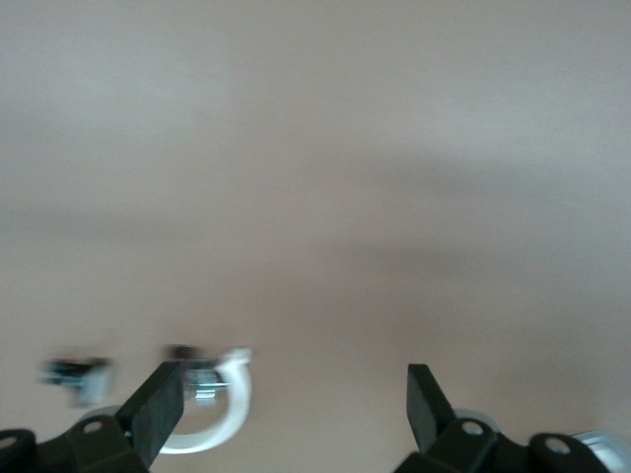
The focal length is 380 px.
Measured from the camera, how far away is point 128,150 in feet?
1.274

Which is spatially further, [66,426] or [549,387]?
[549,387]

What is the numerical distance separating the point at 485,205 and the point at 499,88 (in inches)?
4.97

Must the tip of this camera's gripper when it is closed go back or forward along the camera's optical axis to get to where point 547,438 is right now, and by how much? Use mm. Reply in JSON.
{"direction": "back", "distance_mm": 64}

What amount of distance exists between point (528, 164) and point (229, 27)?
0.350 m

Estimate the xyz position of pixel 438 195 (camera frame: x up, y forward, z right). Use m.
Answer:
(0.051, 0.430, 0.135)

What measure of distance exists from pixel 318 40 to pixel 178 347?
1.225 feet

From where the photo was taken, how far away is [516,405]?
0.528 m

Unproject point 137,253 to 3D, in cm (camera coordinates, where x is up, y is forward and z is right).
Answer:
(-1.4, 42.0, -20.0)

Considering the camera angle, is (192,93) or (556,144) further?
(556,144)

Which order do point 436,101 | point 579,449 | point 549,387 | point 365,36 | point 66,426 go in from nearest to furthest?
1. point 579,449
2. point 365,36
3. point 436,101
4. point 66,426
5. point 549,387

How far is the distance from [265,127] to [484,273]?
30.8cm

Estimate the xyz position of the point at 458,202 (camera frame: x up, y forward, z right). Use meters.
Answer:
(0.044, 0.434, 0.160)

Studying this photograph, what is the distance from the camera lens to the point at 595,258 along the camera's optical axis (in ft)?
1.542

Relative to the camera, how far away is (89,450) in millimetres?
93

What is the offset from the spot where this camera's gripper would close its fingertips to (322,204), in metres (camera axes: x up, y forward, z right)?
(0.102, 0.257, 0.015)

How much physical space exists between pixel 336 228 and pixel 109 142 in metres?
0.251

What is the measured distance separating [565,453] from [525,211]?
0.405 meters

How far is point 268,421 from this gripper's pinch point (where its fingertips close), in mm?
382

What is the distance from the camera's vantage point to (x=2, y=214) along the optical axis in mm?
396

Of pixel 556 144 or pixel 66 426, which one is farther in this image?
pixel 66 426

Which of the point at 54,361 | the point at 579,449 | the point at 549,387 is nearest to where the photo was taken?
the point at 579,449

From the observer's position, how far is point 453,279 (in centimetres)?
46.1

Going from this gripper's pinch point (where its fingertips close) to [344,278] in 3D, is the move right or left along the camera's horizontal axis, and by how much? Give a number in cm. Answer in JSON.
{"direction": "right", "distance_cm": 4.1}

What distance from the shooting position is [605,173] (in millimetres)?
439

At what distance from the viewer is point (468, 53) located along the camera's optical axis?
1.275ft

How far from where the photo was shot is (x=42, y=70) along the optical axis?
36.1cm
